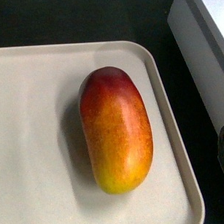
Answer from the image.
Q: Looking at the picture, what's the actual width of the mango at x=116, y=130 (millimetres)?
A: Approx. 57 millimetres
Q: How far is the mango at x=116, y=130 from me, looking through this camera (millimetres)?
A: Approx. 236 millimetres
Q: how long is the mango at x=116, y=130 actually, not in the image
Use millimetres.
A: Approx. 110 millimetres
